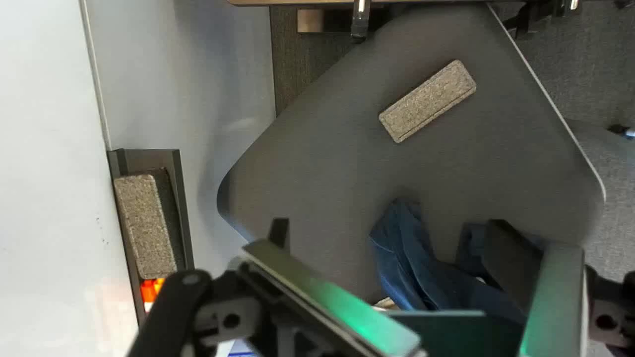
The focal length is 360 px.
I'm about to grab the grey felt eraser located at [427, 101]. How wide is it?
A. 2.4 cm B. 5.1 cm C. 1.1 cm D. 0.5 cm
B
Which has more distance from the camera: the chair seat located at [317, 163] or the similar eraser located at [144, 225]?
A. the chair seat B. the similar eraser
A
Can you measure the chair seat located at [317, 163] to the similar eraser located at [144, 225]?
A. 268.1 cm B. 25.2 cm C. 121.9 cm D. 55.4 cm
B
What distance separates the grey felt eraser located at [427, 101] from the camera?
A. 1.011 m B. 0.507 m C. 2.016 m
B
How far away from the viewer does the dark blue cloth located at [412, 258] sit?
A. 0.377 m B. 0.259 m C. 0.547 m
C
